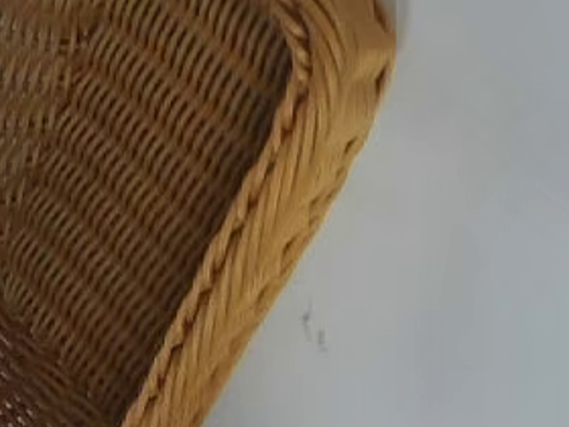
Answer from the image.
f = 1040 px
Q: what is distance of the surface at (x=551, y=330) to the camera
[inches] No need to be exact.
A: 12 in.
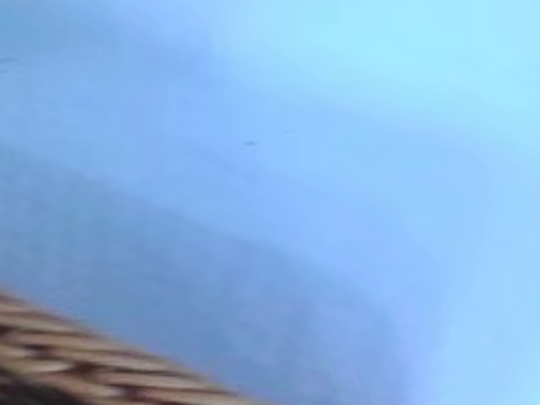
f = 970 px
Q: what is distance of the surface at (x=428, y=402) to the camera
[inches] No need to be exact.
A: 11 in.
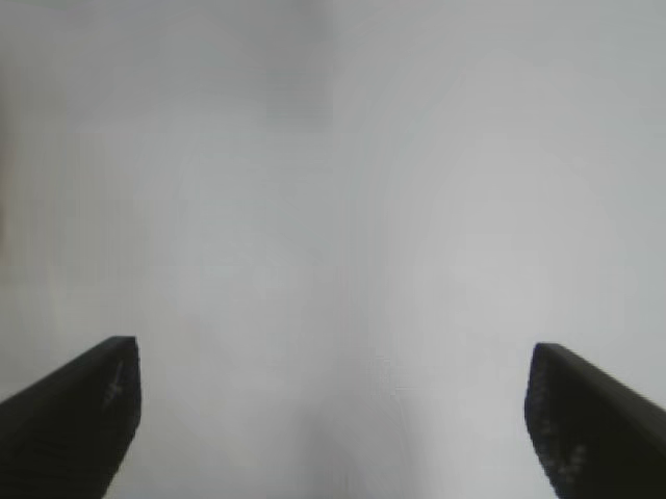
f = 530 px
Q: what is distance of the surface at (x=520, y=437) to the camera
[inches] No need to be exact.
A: 11 in.
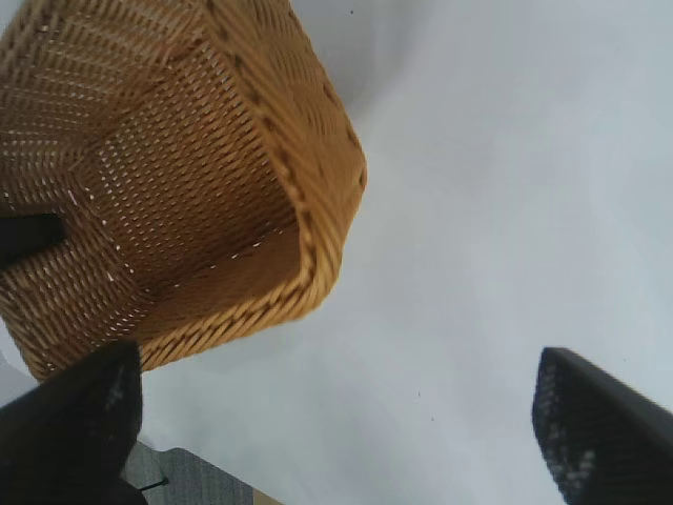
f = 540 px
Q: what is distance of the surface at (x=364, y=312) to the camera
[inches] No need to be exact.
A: 14 in.
